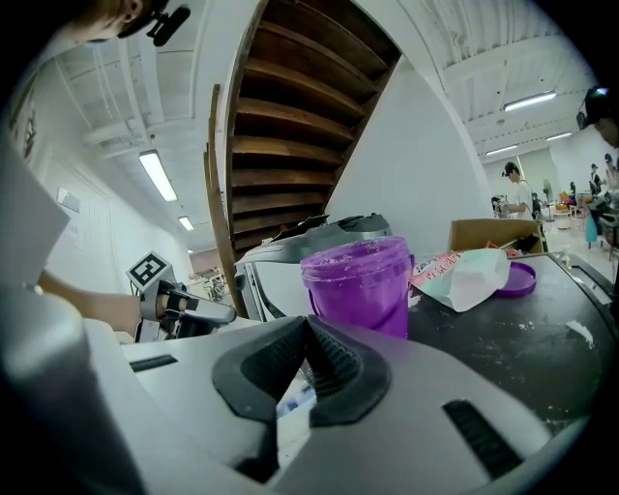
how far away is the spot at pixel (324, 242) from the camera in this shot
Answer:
About 60.0 cm
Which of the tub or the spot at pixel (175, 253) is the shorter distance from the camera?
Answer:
The tub
